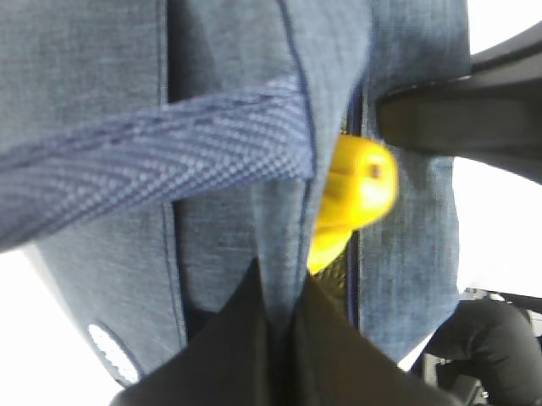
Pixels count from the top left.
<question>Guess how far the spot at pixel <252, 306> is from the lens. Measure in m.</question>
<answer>About 0.091m.</answer>
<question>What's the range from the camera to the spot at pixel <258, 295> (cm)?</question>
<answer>9.6cm.</answer>
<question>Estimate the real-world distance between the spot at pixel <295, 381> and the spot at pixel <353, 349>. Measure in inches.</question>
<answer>Roughly 0.7in.</answer>
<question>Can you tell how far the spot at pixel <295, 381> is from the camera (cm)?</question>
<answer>The spot at pixel <295, 381> sits about 8.5cm away.</answer>
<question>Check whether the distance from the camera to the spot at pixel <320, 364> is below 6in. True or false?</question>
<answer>True</answer>
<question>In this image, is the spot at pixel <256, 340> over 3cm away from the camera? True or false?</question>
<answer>True</answer>
